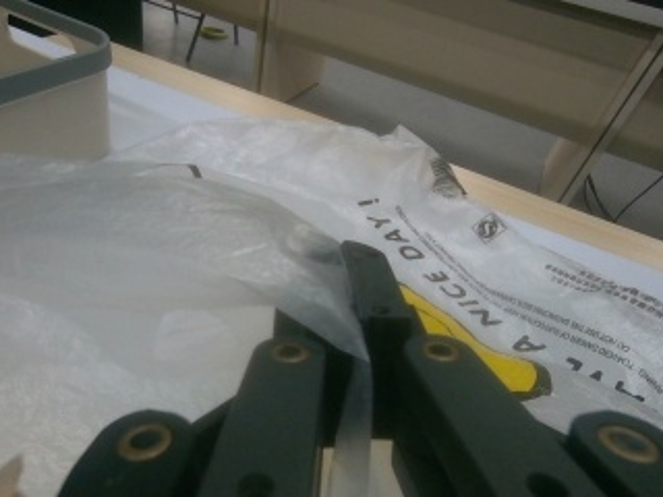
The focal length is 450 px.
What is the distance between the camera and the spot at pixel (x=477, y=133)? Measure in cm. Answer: 218.1 centimetres
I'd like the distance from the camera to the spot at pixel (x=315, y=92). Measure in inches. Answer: 85.3 inches
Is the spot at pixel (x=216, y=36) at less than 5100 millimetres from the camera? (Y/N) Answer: Y
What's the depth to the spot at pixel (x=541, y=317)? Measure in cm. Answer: 25.4 centimetres
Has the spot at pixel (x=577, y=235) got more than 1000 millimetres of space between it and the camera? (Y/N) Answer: N
